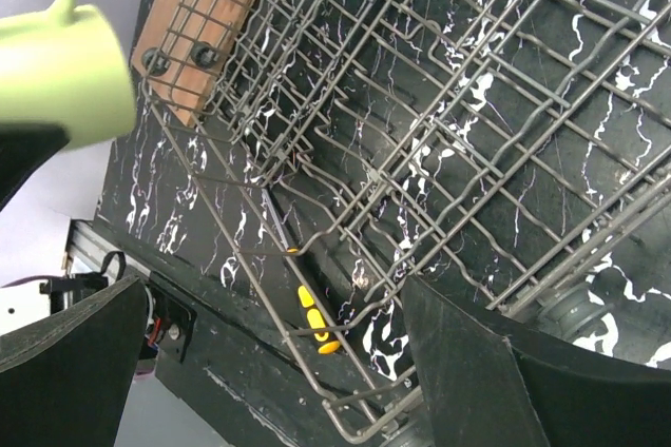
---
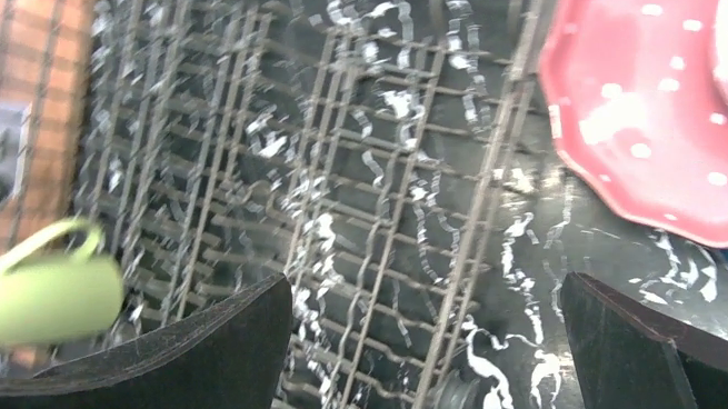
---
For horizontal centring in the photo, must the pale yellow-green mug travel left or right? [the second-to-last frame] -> right
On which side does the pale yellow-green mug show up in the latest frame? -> left
